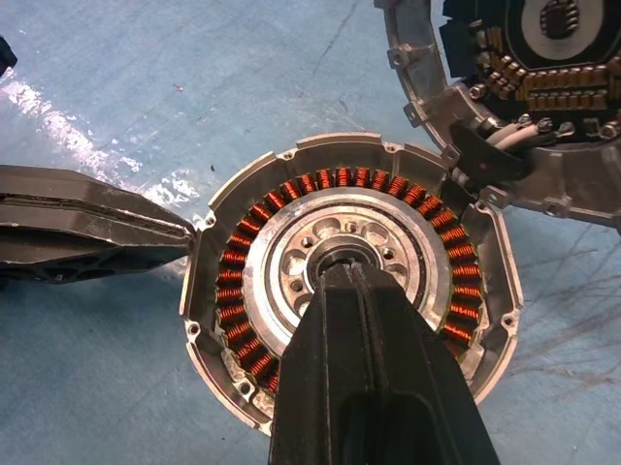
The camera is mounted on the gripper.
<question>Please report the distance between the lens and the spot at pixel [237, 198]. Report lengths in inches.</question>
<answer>I'd estimate 4.9 inches.</answer>
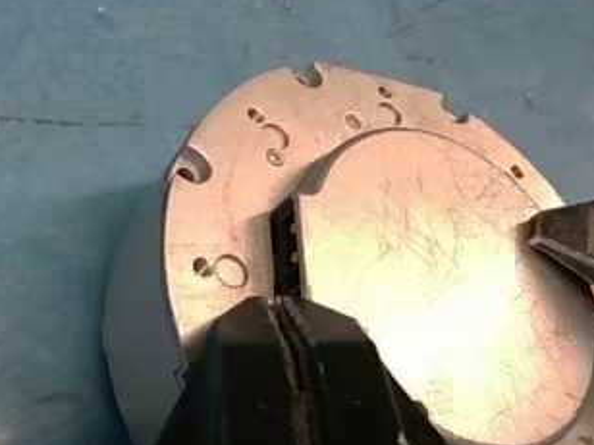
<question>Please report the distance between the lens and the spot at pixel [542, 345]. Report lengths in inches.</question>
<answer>I'd estimate 4.9 inches.</answer>
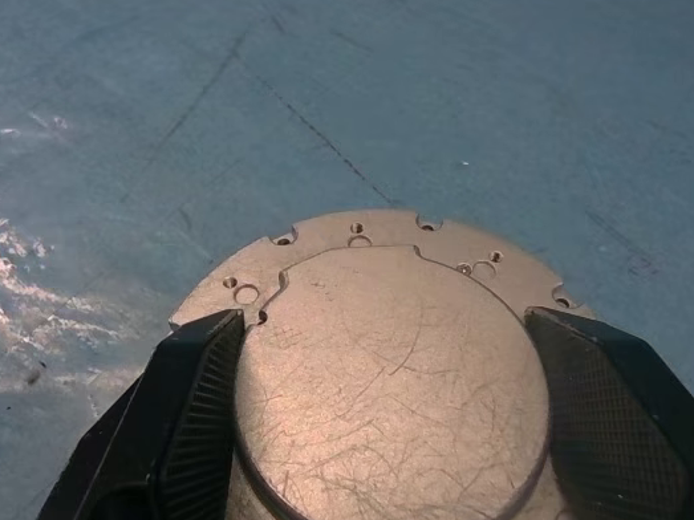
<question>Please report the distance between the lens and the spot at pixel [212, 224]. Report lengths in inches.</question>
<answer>I'd estimate 6.4 inches.</answer>
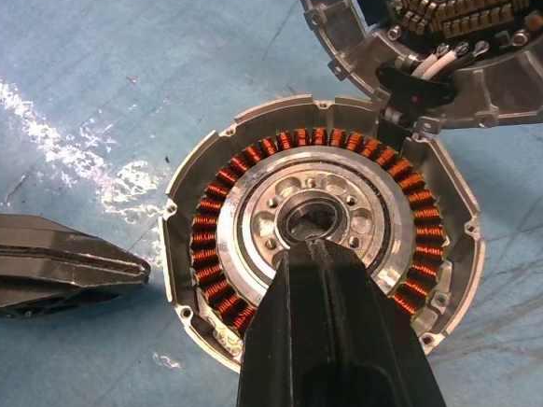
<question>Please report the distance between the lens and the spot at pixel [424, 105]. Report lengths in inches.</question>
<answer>I'd estimate 4.3 inches.</answer>
